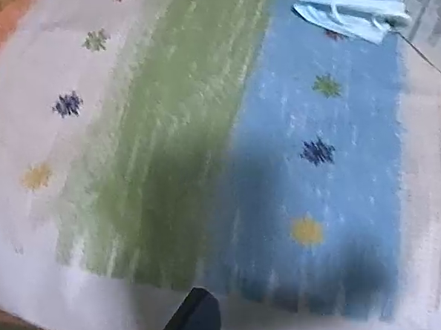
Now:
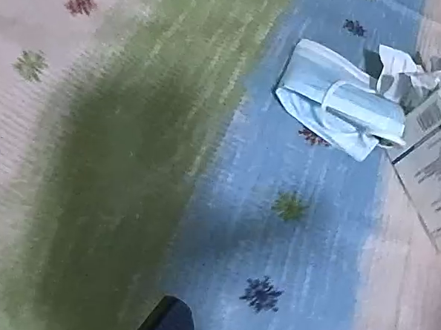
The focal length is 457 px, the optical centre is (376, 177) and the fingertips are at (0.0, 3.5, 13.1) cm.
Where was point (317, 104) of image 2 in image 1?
[328, 8]
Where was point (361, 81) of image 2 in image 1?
out of view
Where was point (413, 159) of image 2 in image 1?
[422, 29]
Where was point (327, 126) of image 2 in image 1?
[342, 23]
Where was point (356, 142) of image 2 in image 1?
[370, 29]
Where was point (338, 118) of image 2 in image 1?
[349, 15]
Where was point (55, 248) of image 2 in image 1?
[140, 151]
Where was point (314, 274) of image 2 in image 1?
[359, 129]
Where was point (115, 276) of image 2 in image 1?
[192, 160]
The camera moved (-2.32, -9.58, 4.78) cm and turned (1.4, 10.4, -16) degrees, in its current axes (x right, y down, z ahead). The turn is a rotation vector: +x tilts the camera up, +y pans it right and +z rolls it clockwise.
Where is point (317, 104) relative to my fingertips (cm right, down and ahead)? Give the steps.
Match in image 1: (328, 8)
Lens distortion: too large to triangulate
Estimated depth ≈ 30.1 cm
Right of the camera = (x - centre x) · depth / focal length = (317 - 376) · 30.1 / 457 = -3.9 cm
Down from the camera = (y - centre y) · depth / focal length = (104 - 177) · 30.1 / 457 = -4.8 cm
Offset = (right, down, depth) - fingertips = (-3.9, -4.8, 30.1) - (0.0, 3.5, 13.1) = (-3.9, -8.3, 17.0) cm
Is that point where the fingertips would close? no
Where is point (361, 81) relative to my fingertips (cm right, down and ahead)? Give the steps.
Match in image 1: out of view, so can't triangulate
Estimated depth ≈ 34.0 cm
Right of the camera ≈ -1.1 cm
Down from the camera ≈ -7.3 cm
Offset = (right, down, depth) - fingertips = (-1.1, -7.3, 34.0) - (0.0, 3.5, 13.1) = (-1.1, -10.8, 20.9) cm
Is that point where the fingertips would close? no
